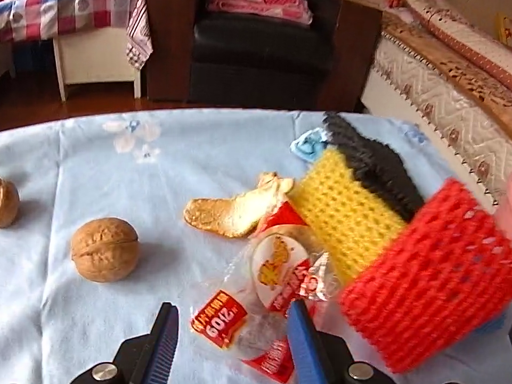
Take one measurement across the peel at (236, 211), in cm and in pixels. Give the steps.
Actual span ≈ 6.6 cm
Edge pixels: (194, 227), (290, 191)
Span in pixels = √((290 - 194)² + (227 - 191)²) = 103 px
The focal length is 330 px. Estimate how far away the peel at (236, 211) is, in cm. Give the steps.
Depth = focal length × actual span / span in pixels = 330 × 6.6 / 103 = 21.1 cm
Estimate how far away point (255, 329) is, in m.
0.146
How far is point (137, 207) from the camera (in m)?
0.221
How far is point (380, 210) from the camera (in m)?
0.178
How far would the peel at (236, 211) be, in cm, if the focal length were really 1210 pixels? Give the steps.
Depth = focal length × actual span / span in pixels = 1210 × 6.6 / 103 = 77.5 cm
